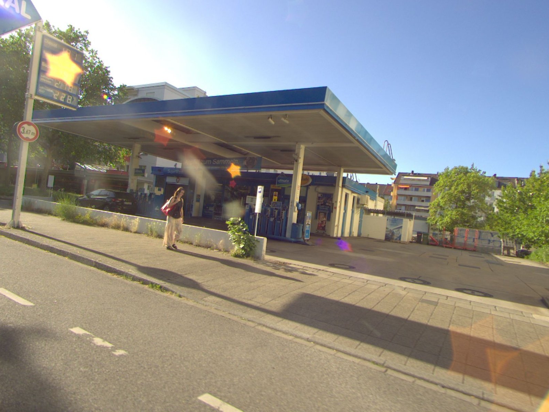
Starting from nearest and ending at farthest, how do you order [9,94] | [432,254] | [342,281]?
1. [342,281]
2. [432,254]
3. [9,94]

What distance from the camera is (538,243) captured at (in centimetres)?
2323

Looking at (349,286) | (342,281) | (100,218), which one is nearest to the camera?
(349,286)

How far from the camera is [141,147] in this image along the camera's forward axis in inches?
945

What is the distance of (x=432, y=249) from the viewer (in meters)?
22.1

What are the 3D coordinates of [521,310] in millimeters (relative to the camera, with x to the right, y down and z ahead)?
(4982, 2033, 6794)

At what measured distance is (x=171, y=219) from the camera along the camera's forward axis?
9.48m

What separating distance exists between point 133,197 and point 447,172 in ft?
135

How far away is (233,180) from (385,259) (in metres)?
16.1

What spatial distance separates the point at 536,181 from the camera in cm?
2419

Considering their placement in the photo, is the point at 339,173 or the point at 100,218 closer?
the point at 100,218

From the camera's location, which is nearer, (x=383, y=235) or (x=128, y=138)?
(x=128, y=138)

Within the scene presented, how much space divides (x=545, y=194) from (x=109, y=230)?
82.7 ft

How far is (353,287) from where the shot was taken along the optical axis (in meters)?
7.43

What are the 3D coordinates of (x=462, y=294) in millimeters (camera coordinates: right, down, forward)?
(4359, 1973, 7796)

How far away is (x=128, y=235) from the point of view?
11754mm

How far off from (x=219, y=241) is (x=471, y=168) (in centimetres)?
4570

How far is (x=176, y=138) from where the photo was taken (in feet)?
63.6

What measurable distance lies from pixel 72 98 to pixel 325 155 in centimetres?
1205

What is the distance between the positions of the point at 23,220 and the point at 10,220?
1.34ft

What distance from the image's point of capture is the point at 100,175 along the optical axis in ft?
169

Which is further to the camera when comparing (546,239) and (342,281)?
(546,239)

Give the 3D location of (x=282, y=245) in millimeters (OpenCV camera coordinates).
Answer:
(323, 1577, 13791)
